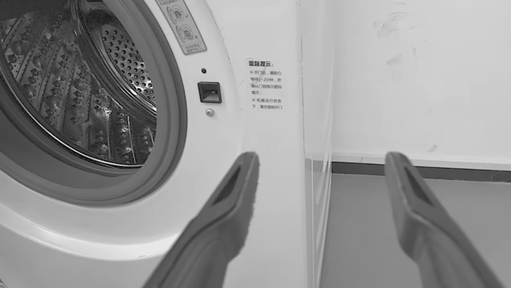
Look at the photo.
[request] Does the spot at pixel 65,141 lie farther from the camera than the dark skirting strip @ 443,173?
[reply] No
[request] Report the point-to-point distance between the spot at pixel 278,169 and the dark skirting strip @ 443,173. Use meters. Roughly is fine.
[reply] About 0.81 meters apart.
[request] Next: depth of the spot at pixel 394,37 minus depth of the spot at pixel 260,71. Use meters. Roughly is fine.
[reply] The gap is 0.51 meters.
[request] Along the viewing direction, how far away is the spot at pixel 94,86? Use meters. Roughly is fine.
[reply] Around 0.82 meters.
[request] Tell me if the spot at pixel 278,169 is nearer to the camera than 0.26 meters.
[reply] No
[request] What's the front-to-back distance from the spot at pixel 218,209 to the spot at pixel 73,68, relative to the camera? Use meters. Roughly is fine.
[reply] That's about 0.70 meters.
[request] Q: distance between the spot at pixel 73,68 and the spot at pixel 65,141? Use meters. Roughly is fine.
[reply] Somewhere around 0.27 meters.
